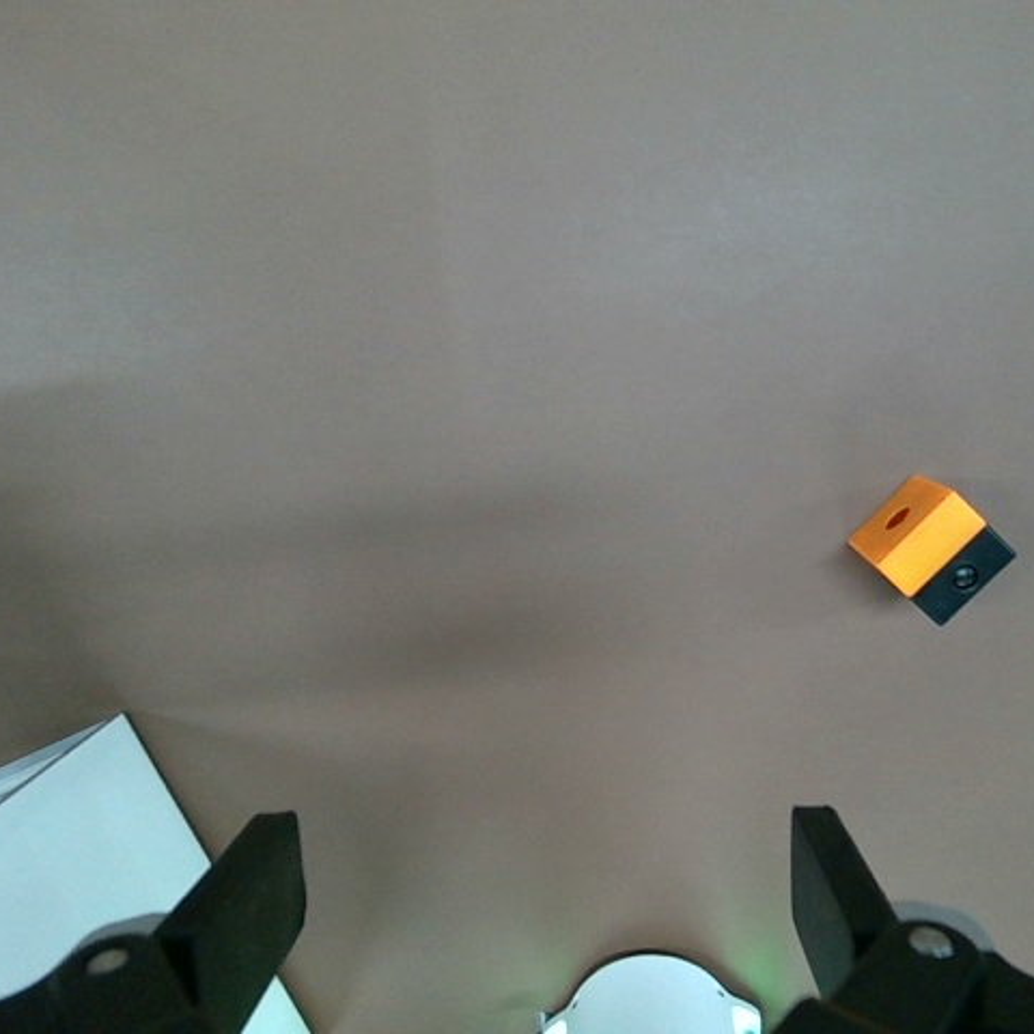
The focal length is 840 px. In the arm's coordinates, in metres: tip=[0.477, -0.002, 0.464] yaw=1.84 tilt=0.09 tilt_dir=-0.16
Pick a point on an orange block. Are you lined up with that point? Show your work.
Orange block: at (925, 526)
Where the gripper would land: (603, 479)
Error right in the image ~ 0.214 m
Error up in the image ~ -0.024 m
Image right, in the arm's axes = (cos(yaw), sin(yaw)) = (cos(1.84), sin(1.84)) = (-0.266, 0.964)
Image up, in the arm's axes = (-sin(yaw), cos(yaw)) = (-0.964, -0.266)
Move = error right * image right + error up * image up = 0.214 * (-0.266, 0.964) + (-0.024) * (-0.964, -0.266) = (-0.034, 0.213) m
Target = tip + move = (0.477, -0.002) + (-0.034, 0.213) = (0.443, 0.211) m
Length of the move = sqrt((-0.034)**2 + 0.213**2) = 0.216 m
Lined up (within 0.02 m)? 0.216 >= 0.02, so no
